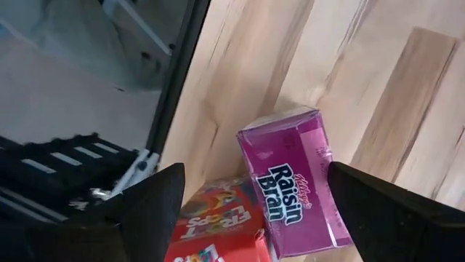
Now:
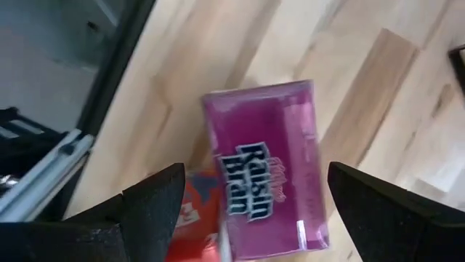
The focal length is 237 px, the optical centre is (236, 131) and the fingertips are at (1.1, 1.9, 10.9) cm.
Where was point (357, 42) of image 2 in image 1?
[388, 45]
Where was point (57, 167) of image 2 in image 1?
[135, 180]
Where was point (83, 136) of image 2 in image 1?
[151, 154]
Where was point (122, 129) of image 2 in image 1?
[180, 146]
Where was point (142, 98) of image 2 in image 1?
[194, 120]
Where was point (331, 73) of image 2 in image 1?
[363, 78]
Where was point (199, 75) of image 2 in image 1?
[239, 97]
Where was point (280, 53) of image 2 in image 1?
[310, 66]
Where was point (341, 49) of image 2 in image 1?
[372, 53]
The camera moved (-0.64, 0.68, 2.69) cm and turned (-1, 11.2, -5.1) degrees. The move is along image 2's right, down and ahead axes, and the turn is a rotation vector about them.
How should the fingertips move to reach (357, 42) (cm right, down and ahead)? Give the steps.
Match in image 1: (388, 45)
Lens distortion: small
Corrected for the turn = (388, 45) rotated by (1, -11.2, 5.1) degrees = (336, 60)
Shift in x = 336 - 357 = -21 px
Pixels from centre = 336 - 236 = 100 px
Depth = (focal length · move right - pixels from centre · move ahead) / shift = (237 · (-0.64) - 100 · 2.69) / (-21) = (-151.68 - 269) / (-21) = -420.68 / (-21) = 20.0 cm
Right of the camera = (x - centre x) · depth / focal length = (357 - 236) · 20.0 / 237 = 10.2 cm
Down from the camera = (y - centre y) · depth / focal length = (42 - 131) · 20.0 / 237 = -7.5 cm
Offset = (right, down, depth) - fingertips = (10.2, -7.5, 20.0) - (1.1, 1.9, 10.9) = (9.1, -9.4, 9.1) cm
Would closing now pinch that exact spot? no
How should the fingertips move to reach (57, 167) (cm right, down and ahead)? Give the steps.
Match in image 1: (135, 180)
Lens distortion: small, but the parallax is too slight for a reliable depth
Depth ≈ 19.8 cm
Right of the camera ≈ -15.3 cm
Down from the camera ≈ 3.1 cm
Offset = (right, down, depth) - fingertips = (-15.3, 3.1, 19.8) - (1.1, 1.9, 10.9) = (-16.4, 1.2, 8.9) cm
Would closing now pinch that exact spot? no
